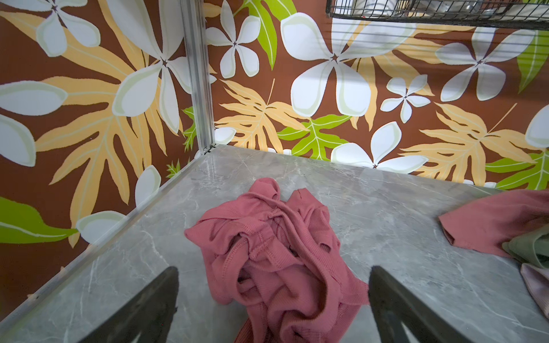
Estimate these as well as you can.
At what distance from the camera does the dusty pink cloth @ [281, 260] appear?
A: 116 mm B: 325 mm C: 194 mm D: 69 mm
C
